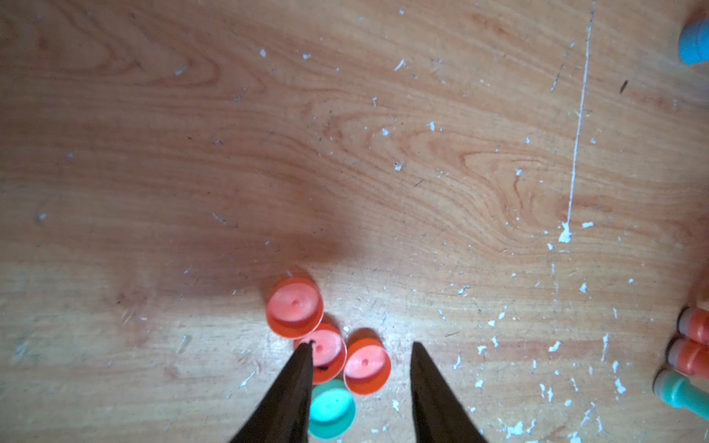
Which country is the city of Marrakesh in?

Morocco

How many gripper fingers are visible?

Two fingers

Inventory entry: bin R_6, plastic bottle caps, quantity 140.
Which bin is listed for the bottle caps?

The bottle caps are listed in bin R_6.

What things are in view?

Red and teal plastic caps, a blue object at the edge, and dark gripper fingers over a scuffed wooden surface.

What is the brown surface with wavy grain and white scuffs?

A worn wooden tabletop

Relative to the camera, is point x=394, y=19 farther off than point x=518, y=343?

no

